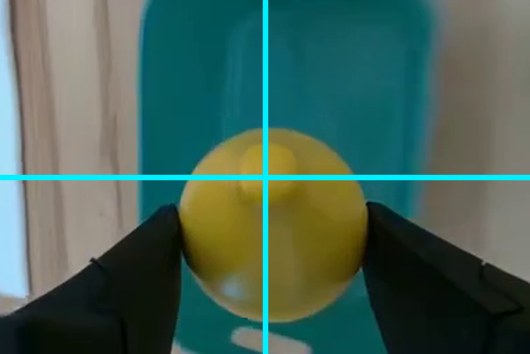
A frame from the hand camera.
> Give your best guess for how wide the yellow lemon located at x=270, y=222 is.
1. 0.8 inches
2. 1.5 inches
2. 1.5 inches
